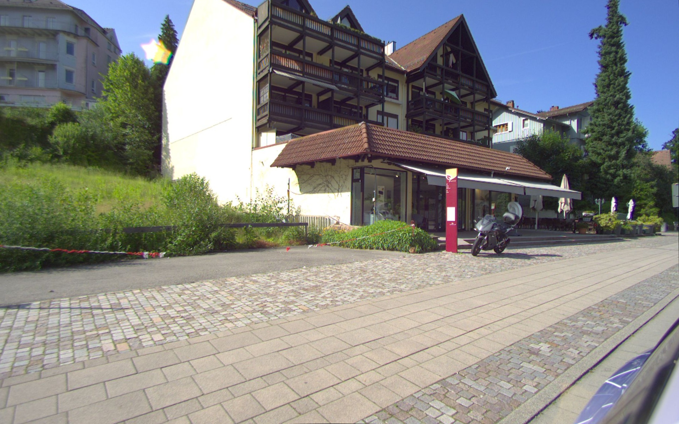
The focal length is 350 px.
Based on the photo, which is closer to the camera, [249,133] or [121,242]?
[121,242]

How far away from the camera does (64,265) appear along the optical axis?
848 cm

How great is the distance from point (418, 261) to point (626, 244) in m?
13.1

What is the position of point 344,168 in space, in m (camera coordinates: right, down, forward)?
(0.44, -1.69, 15.39)

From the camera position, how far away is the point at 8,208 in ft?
25.8

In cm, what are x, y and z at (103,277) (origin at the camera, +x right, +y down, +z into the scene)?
(-450, 129, 683)

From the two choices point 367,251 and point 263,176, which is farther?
point 263,176

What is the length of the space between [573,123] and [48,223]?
46.4m

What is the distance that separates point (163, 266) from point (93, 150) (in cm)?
3061

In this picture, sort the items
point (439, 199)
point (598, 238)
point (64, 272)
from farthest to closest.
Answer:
point (598, 238) > point (439, 199) > point (64, 272)

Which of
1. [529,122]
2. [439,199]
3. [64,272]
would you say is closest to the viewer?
[64,272]

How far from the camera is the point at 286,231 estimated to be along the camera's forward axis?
14.2m

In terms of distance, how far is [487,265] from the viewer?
28.4 feet

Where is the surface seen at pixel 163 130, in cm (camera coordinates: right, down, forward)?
(-1625, -712, 3335)

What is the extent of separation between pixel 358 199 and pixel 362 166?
1.96 meters

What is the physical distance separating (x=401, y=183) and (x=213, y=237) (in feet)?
29.1

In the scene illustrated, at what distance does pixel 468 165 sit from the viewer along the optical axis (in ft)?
52.9

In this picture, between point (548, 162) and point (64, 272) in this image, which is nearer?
point (64, 272)

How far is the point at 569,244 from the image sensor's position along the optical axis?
15153 mm

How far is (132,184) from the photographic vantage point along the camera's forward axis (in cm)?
2644

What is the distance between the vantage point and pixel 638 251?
12.8 meters

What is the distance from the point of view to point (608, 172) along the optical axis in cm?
3281

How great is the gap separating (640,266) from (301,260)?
29.5 feet
